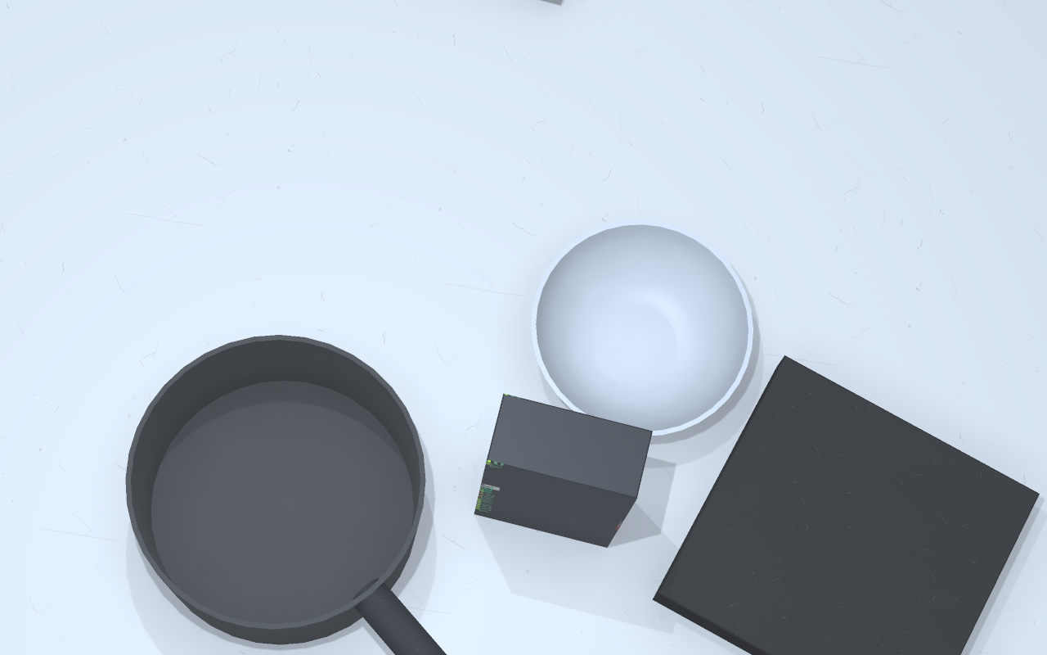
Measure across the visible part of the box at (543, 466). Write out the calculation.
Actual size: about 8.3 cm
Endpoints: (488, 453), (638, 491)
Size in pixels = sqrt((638 - 488)^2 + (491 - 453)^2) = 155 px
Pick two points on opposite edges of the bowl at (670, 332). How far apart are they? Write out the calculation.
Actual size: about 13.5 cm
Endpoints: (536, 291), (749, 357)
Size in pixels = sqrt((749 - 536)^2 + (357 - 291)^2) = 223 px
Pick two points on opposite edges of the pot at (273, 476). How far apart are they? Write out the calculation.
Actual size: about 17.9 cm
Endpoints: (258, 337), (293, 642)
Size in pixels = sqrt((293 - 258)^2 + (642 - 337)^2) = 307 px
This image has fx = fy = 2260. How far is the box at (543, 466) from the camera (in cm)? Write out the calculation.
Distance from the camera = focal length * actual size / size in pixels = 2260 * 8.3 / 155 = 121.0 cm
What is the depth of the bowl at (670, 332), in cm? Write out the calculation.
Distance from the camera = focal length * actual size / size in pixels = 2260 * 13.5 / 223 = 136.8 cm
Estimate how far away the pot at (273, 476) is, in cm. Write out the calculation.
Distance from the camera = focal length * actual size / size in pixels = 2260 * 17.9 / 307 = 131.8 cm
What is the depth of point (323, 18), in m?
1.457
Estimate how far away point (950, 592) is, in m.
1.356
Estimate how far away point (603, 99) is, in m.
1.455
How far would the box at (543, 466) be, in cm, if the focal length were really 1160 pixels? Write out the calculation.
Distance from the camera = focal length * actual size / size in pixels = 1160 * 8.3 / 155 = 62.1 cm
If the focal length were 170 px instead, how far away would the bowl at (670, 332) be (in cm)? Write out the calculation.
Distance from the camera = focal length * actual size / size in pixels = 170 * 13.5 / 223 = 10.3 cm
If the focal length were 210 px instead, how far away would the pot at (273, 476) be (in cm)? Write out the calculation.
Distance from the camera = focal length * actual size / size in pixels = 210 * 17.9 / 307 = 12.2 cm
